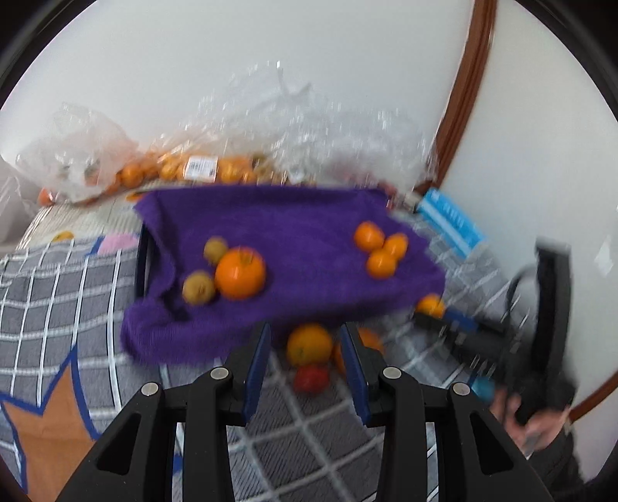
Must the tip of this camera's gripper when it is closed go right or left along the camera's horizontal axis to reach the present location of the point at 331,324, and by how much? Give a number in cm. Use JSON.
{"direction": "right", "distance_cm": 2.2}

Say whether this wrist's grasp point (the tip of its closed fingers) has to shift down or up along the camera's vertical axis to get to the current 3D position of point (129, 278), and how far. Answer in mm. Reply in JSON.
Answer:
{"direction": "up", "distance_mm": 26}

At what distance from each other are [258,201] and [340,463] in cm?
30.4

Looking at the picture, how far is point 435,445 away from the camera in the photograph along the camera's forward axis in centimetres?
13.0

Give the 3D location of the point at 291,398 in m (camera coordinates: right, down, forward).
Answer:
(-0.010, 0.093, 0.152)

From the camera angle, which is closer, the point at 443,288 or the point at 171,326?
the point at 171,326

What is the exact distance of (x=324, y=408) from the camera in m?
0.151

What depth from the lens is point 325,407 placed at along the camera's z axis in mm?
152

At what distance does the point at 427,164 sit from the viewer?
488mm

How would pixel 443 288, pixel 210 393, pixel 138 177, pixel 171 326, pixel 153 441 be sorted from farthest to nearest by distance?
pixel 138 177 → pixel 443 288 → pixel 171 326 → pixel 210 393 → pixel 153 441

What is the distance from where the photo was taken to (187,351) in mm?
136

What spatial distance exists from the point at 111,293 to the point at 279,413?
175 millimetres

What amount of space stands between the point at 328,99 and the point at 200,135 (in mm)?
279

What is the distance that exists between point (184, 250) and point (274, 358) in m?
0.144

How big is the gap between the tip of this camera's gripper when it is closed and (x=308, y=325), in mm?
44

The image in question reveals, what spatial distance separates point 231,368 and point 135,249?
0.208 m

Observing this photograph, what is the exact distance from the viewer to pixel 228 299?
194 mm

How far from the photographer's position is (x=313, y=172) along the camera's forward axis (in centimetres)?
38.3

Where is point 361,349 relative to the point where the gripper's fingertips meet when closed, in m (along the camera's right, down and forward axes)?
(0.023, -0.002, -0.039)

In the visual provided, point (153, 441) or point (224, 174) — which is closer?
point (153, 441)

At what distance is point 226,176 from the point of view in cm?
33.4

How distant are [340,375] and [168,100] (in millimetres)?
486

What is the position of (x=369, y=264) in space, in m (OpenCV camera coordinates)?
(0.073, -0.005, 0.263)

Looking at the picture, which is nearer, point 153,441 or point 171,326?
point 153,441

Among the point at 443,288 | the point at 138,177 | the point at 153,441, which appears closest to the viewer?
the point at 153,441

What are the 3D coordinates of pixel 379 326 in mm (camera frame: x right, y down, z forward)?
(75, 58, 226)

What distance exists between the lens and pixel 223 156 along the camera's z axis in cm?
34.5
